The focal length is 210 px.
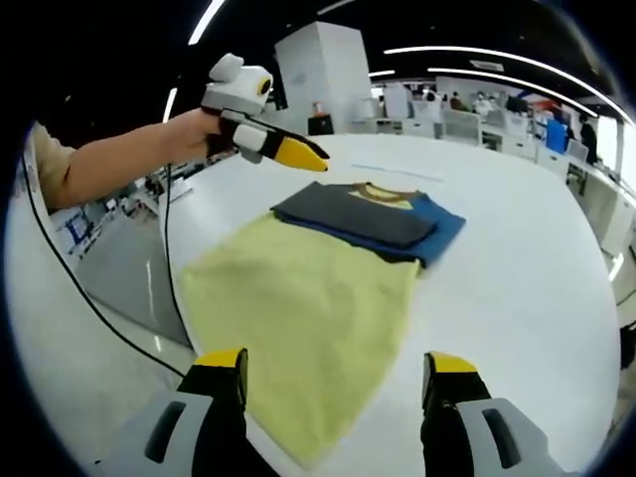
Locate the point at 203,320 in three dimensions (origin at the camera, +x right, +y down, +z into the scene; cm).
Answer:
(-16.4, 8.7, 23.1)

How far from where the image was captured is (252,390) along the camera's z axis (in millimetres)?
153

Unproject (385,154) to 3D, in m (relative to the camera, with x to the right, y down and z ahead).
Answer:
(0.202, -0.356, 0.672)

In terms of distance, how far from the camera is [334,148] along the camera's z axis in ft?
2.885

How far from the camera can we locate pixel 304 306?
0.224m

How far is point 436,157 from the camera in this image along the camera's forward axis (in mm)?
590

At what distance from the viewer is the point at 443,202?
0.350 m

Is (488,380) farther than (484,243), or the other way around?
(484,243)

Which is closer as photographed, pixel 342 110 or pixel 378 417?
pixel 378 417

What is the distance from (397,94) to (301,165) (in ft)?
8.445

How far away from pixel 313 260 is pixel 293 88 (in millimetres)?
3578

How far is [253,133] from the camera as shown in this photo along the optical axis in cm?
17.4

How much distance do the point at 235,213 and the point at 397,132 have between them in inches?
108.41

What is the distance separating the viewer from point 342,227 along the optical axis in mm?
325

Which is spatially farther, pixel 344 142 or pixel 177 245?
pixel 344 142

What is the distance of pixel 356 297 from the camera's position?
0.710ft

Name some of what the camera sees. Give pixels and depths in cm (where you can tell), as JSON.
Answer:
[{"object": "table", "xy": [517, 229]}, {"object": "garment", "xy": [328, 273], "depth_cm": 25.6}]

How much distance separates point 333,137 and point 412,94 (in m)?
1.716
